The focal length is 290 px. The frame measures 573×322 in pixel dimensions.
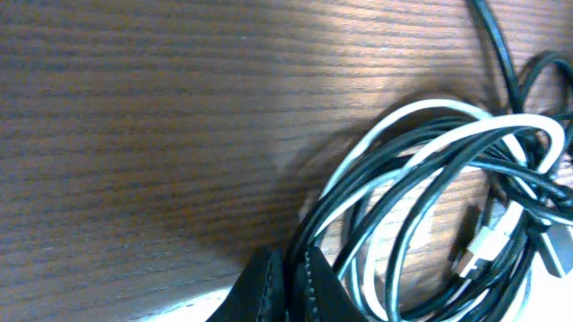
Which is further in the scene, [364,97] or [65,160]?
[364,97]

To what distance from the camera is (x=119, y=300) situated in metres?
0.08

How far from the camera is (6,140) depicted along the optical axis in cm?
6.5

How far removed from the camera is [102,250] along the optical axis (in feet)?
0.26

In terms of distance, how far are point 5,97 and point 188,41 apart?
0.139ft

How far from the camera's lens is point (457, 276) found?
14.0cm

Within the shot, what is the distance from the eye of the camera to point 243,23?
0.08m

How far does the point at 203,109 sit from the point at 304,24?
41mm

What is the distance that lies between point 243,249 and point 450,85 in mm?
106

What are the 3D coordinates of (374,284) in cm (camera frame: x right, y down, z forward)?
(3.5, 5.1, 11.9)

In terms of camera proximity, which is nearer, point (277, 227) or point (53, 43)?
point (53, 43)

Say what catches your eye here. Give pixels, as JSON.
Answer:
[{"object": "white cable", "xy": [432, 103]}, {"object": "small plug", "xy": [473, 249]}, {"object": "black cable", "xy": [491, 36]}]

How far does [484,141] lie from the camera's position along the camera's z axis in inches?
3.88

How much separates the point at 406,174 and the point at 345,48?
0.155 ft

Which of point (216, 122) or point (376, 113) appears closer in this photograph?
point (216, 122)

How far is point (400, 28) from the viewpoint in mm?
105

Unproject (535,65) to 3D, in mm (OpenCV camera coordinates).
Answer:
(120, -47, 140)

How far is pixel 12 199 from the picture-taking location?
0.07m
